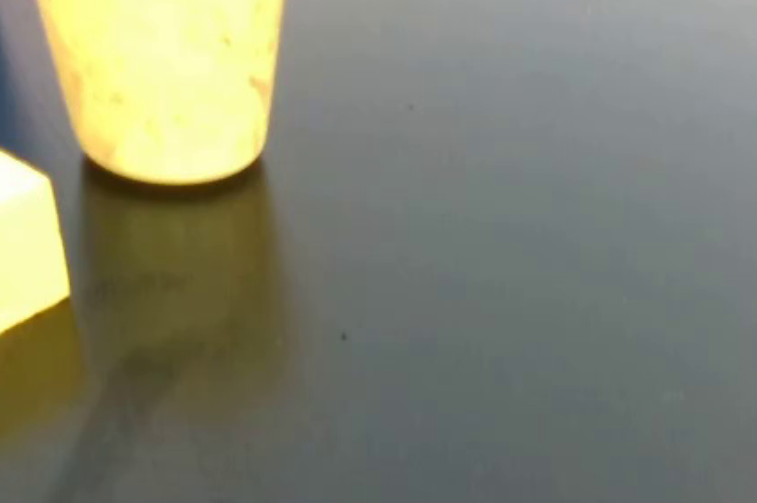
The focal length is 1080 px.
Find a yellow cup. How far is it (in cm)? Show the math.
Position in the image: (163, 41)
Opposite edges: (58, 70), (274, 70)
Span in pixels = 274 - 58 = 216 px
Physical span ~ 6.5 cm
Distance from the camera = focal length * physical span / span in pixels = 1080 * 6.5 / 216 = 32.5 cm
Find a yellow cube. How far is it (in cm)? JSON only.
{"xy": [9, 261], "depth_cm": 26.6}
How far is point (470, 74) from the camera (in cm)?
43.5
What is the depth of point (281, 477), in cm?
24.7
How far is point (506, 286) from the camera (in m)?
0.322
